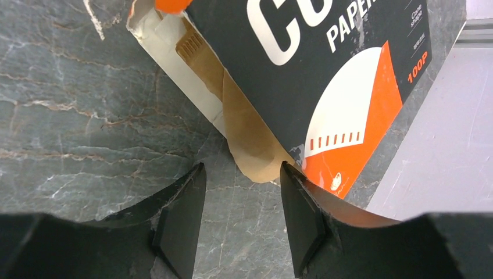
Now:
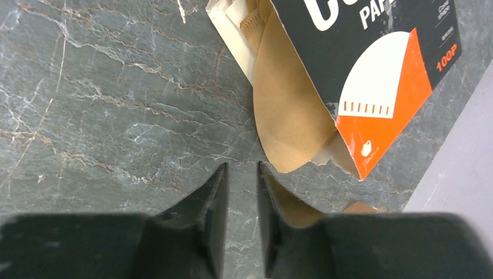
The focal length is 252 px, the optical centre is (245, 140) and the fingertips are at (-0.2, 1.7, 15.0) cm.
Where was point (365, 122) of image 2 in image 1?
[334, 155]
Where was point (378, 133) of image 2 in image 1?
[349, 162]
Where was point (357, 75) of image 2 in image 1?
[325, 106]
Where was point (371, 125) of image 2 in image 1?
[340, 155]
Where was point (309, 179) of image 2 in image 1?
[277, 194]
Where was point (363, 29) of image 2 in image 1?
[331, 53]
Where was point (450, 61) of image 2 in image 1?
[420, 70]
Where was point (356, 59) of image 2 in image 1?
[323, 90]
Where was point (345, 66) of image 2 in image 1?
[310, 101]
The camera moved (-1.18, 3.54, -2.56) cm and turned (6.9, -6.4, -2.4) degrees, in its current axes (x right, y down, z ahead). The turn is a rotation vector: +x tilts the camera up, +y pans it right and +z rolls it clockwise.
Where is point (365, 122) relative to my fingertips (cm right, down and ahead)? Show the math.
In image 1: (334, 155)
Lens distortion: small
With the camera's turn undone = (334, 155) rotated by (-6.9, 6.4, 2.4) degrees = (367, 192)
Disparity in y = 192 - 122 = 70 px
Pixels from centre = 192 - 140 = 52 px
Depth = (focal length * move down - pixels from centre * move ahead) / disparity = (252 * 3.54 - 52 * (-2.56)) / 70 = (892.08 - (-133.12)) / 70 = 1025.2 / 70 = 14.6 cm
Right of the camera = (x - centre x) * depth / focal length = (365 - 245) * 14.6 / 252 = 7.0 cm
Down from the camera = (y - centre y) * depth / focal length = (122 - 140) * 14.6 / 252 = -1.0 cm
Offset = (right, down, depth) - fingertips = (7.0, -1.0, 14.6) - (-0.2, 1.7, 15.0) = (7.2, -2.7, -0.4) cm
If I closed now, would that point be between the fingertips? no
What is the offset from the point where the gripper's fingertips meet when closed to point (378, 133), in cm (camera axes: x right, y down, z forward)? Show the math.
In image 1: (349, 162)
Lens distortion: small
With the camera's turn undone = (349, 162) rotated by (-6.9, 6.4, 2.4) degrees = (384, 201)
Disparity in y = 201 - 133 = 68 px
Pixels from centre = 201 - 140 = 61 px
Depth = (focal length * move down - pixels from centre * move ahead) / disparity = (252 * 3.54 - 61 * (-2.56)) / 68 = (892.08 - (-156.16)) / 68 = 1048.24 / 68 = 15.4 cm
Right of the camera = (x - centre x) * depth / focal length = (378 - 245) * 15.4 / 252 = 8.1 cm
Down from the camera = (y - centre y) * depth / focal length = (133 - 140) * 15.4 / 252 = -0.4 cm
Offset = (right, down, depth) - fingertips = (8.1, -0.4, 15.4) - (-0.2, 1.7, 15.0) = (8.3, -2.1, 0.4) cm
If I closed now, would that point be between the fingertips? no
